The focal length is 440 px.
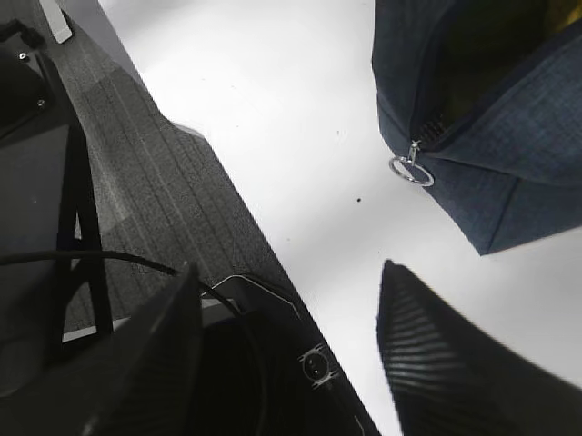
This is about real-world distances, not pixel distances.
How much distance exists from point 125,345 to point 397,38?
189 mm

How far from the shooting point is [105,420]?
0.198ft

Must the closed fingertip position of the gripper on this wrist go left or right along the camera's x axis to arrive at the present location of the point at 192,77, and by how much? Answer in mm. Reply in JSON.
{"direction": "left", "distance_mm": 98}

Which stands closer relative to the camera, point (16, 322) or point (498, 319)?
point (498, 319)

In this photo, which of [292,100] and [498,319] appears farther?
[292,100]

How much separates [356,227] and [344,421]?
61.3 cm

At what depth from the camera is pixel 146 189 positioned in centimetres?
129.6

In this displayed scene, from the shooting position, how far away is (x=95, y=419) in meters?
0.059

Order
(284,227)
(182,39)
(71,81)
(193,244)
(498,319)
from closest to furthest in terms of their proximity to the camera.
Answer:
1. (498,319)
2. (284,227)
3. (182,39)
4. (193,244)
5. (71,81)

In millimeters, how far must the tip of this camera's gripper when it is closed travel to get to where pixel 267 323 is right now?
875

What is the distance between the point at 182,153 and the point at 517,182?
3.839 feet

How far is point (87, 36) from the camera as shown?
1.602 metres

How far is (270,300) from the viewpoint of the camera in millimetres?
1021

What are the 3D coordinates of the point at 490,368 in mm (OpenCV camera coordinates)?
(32, 27, 73)

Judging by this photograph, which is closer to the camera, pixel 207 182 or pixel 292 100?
pixel 292 100

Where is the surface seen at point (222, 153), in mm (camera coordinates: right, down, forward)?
(-64, -44, 403)

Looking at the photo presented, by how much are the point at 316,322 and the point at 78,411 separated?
278 mm

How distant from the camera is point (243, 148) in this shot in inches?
15.68

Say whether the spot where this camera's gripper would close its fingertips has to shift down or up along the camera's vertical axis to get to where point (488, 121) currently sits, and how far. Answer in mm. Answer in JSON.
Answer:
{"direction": "up", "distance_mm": 59}

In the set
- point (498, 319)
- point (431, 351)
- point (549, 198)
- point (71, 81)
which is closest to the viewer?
point (431, 351)

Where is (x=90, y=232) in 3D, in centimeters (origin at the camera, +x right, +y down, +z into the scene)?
(-20.7, 3.2, 45.8)

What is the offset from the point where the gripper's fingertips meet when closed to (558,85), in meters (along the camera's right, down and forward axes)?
(0.101, -0.069, 0.047)

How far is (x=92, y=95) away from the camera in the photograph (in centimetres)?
150.3

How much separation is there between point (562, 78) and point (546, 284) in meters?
0.174

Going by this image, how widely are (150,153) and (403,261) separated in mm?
1150

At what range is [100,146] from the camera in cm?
141.0

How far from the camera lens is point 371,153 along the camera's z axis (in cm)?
36.1
